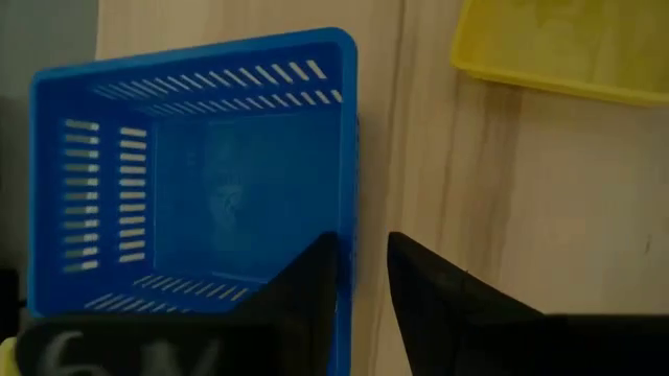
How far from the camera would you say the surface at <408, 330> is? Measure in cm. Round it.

~9cm

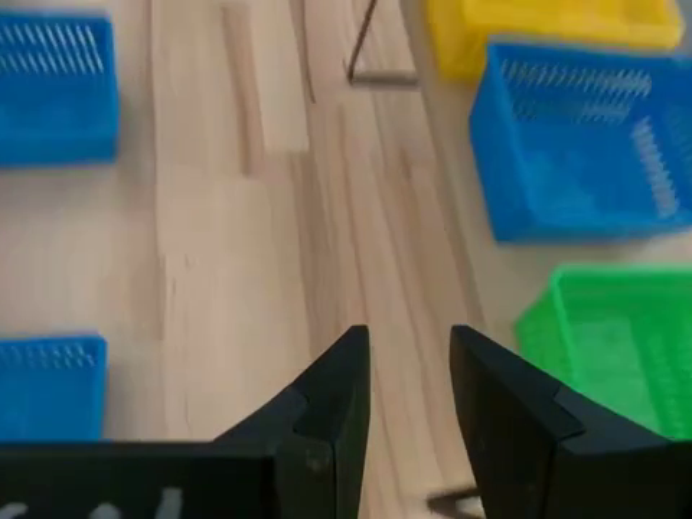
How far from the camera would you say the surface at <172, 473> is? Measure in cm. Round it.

~4cm

